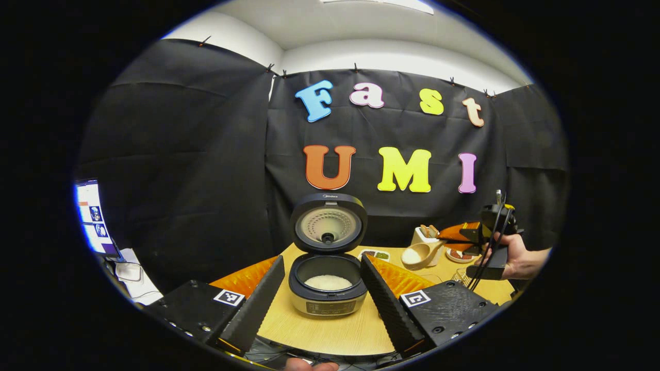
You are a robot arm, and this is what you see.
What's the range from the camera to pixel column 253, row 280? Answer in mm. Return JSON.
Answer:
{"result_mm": 91}
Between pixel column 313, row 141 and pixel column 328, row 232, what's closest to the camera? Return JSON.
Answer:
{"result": "pixel column 328, row 232"}
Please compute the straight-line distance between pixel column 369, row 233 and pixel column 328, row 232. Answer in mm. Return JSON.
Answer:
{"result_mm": 504}
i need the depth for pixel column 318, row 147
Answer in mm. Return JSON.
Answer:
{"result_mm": 953}
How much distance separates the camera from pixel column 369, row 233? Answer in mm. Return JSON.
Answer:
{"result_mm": 905}
